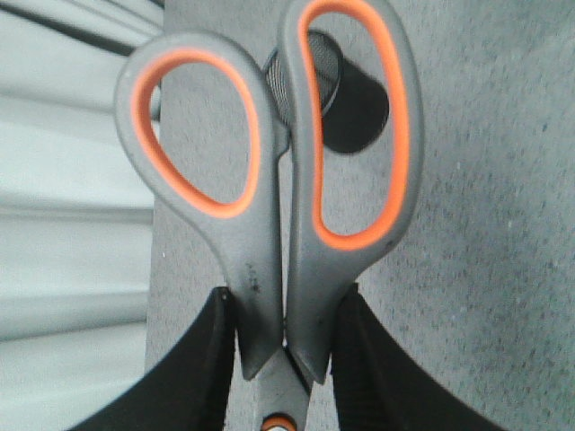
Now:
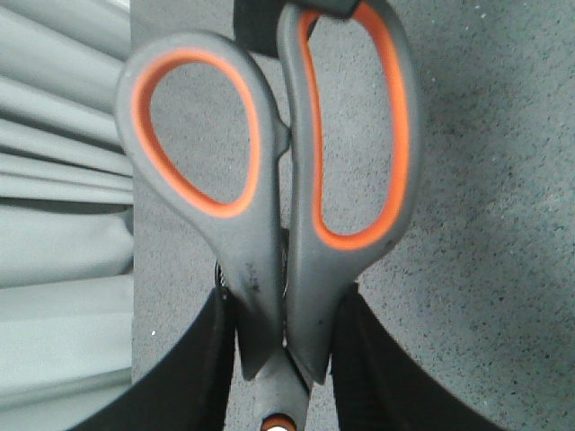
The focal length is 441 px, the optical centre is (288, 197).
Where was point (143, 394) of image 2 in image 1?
on the gripper
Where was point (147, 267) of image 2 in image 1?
[176, 114]
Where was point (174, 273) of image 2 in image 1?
[204, 119]
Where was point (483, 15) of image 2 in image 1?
out of view
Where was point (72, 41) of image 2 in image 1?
out of view
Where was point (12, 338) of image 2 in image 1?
[47, 147]
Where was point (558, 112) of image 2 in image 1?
out of view
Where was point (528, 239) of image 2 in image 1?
out of view
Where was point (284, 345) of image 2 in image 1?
moved
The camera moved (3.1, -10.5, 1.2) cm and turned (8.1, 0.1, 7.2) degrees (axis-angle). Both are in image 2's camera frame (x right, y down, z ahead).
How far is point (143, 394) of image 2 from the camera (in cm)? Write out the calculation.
Match in image 1: it moves with the camera, so can't triangulate
Depth ≈ 6.8 cm
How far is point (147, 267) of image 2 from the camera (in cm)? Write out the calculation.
Match in image 1: (176, 114)
Lens distortion: small
Corrected for the turn = (176, 114) rotated by (-8.1, -0.1, -7.2) degrees = (171, 192)
Parallax in y = 192 - 267 = -75 px
Pixels from centre = 192 - 197 = -5 px
Depth = (focal length * move down - pixels from centre * move ahead) / parallax = (441 * (-10.5) - (-5) * 1.2) / (-75) = (-4630.5 - (-6)) / (-75) = -4624.5 / (-75) = 61.7 cm
